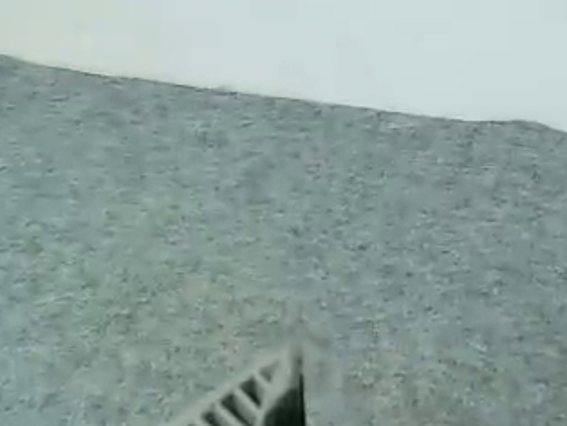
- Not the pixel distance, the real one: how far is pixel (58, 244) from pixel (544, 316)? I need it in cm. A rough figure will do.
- Pixel (544, 316) lies at a distance from pixel (58, 244) of about 24 cm.
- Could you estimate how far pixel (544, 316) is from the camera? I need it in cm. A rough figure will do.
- Pixel (544, 316) lies at roughly 35 cm from the camera.
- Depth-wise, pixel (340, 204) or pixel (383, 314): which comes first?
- Comparing pixel (340, 204) with pixel (383, 314), the nearer to the camera is pixel (383, 314).
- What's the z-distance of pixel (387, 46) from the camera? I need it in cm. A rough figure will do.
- Seen from the camera, pixel (387, 46) lies at a depth of 48 cm.
